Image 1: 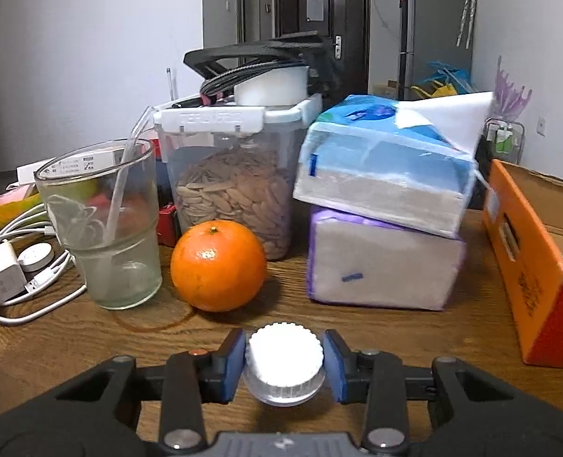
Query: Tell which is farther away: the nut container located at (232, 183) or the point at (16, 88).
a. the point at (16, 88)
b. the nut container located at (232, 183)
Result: a. the point at (16, 88)
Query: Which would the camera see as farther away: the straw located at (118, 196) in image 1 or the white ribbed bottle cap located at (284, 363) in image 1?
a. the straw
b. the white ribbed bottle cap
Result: a. the straw
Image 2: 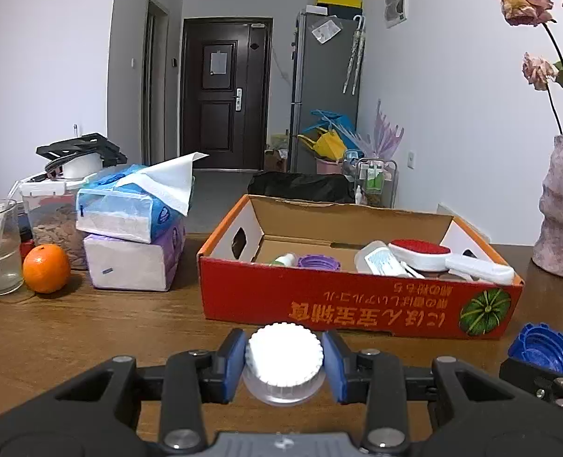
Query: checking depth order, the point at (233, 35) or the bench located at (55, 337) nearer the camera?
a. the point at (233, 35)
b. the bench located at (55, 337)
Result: b. the bench located at (55, 337)
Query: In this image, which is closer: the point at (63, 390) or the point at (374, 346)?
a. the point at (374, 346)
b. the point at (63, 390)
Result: b. the point at (63, 390)
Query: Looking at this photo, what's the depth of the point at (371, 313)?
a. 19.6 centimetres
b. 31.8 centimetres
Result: b. 31.8 centimetres
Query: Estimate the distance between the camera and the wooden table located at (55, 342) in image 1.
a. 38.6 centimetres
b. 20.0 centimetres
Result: b. 20.0 centimetres
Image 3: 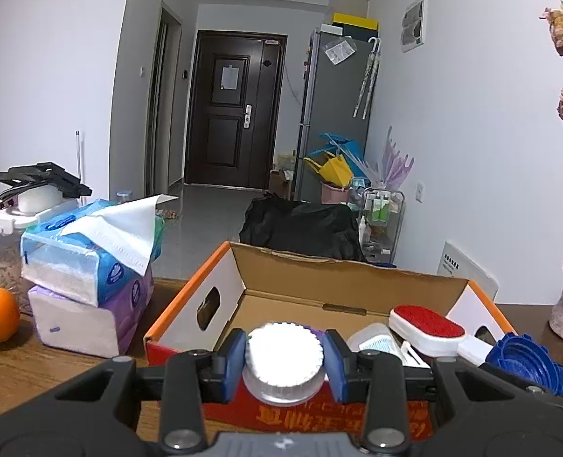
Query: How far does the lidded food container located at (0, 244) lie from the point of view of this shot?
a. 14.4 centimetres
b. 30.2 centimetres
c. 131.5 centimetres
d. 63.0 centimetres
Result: b. 30.2 centimetres
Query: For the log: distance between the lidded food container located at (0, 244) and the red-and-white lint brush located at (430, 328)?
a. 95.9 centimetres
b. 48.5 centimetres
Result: b. 48.5 centimetres
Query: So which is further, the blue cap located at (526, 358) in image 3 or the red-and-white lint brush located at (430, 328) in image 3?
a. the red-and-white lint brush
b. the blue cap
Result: a. the red-and-white lint brush
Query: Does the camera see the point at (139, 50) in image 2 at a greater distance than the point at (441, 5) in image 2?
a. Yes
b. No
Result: a. Yes
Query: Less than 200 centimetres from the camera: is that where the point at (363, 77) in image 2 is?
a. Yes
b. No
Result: b. No
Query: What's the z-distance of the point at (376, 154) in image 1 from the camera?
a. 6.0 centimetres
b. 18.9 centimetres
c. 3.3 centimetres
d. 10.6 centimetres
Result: b. 18.9 centimetres
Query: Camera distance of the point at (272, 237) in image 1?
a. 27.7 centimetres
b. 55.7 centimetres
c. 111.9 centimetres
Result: a. 27.7 centimetres
